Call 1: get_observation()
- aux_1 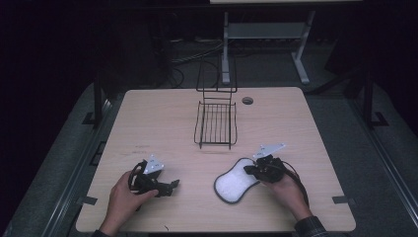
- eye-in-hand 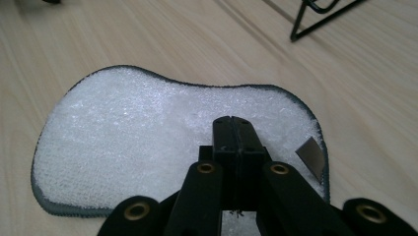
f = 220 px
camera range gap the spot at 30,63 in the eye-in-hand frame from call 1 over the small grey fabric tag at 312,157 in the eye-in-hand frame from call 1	7.3 cm
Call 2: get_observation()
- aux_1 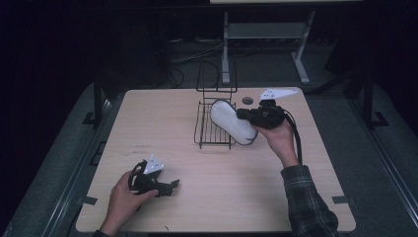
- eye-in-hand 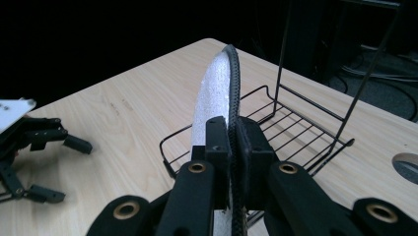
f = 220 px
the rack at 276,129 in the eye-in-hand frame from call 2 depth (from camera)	33.7 cm
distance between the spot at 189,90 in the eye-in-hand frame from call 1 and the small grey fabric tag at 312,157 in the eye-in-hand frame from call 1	8.0 cm
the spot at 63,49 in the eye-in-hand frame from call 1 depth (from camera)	17.9 cm
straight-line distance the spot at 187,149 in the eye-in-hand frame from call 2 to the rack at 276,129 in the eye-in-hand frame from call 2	14.2 cm
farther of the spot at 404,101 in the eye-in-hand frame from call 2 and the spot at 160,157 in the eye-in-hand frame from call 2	the spot at 404,101 in the eye-in-hand frame from call 2
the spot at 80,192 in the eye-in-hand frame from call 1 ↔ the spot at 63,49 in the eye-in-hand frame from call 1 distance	13.6 cm
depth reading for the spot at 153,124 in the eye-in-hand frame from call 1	12.5 cm
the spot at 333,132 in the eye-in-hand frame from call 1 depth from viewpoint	13.2 cm
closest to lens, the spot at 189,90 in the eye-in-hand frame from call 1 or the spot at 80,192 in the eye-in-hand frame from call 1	the spot at 80,192 in the eye-in-hand frame from call 1
